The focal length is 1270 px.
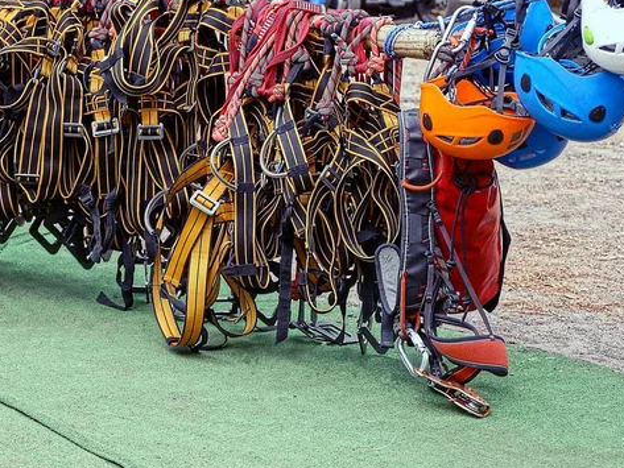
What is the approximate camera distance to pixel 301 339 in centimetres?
431

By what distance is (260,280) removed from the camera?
4.02 m

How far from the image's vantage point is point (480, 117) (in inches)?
129

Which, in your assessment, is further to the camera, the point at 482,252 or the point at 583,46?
the point at 482,252

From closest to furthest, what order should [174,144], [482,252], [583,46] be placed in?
[583,46] < [482,252] < [174,144]

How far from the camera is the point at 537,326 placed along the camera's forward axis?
4.63 metres

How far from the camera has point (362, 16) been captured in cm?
381

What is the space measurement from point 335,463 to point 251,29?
149 cm

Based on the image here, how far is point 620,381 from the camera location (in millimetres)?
3925

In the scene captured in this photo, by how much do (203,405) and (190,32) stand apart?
1.29 metres

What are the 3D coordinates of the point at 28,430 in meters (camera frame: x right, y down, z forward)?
(-0.76, 0.53, 3.39)

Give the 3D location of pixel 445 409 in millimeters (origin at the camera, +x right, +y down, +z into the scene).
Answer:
(380, 500, 3611)

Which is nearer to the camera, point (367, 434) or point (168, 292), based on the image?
point (367, 434)

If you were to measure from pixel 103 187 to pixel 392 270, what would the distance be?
1.25m

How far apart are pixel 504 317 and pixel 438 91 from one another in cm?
159

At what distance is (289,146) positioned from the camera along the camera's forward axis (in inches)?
152

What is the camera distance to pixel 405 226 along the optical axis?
11.7 ft

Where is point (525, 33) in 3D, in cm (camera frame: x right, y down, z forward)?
(57, -53, 338)

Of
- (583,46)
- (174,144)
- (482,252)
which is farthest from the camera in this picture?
(174,144)

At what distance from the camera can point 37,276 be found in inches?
202

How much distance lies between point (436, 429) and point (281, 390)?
55 centimetres

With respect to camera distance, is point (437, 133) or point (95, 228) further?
point (95, 228)

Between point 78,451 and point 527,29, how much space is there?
1.62 metres
